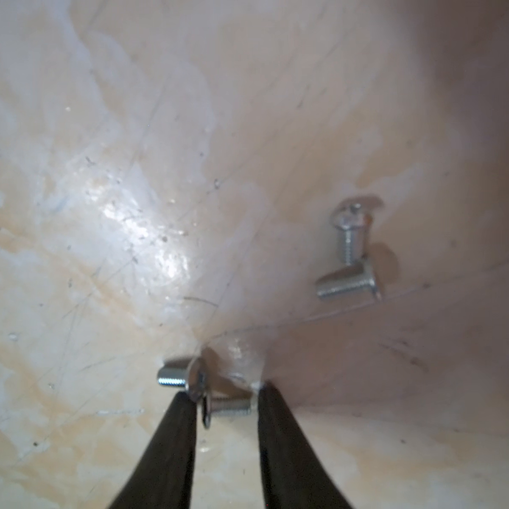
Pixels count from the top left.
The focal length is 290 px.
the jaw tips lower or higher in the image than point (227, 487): Higher
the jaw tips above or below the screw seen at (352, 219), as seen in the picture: Below
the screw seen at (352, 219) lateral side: Right
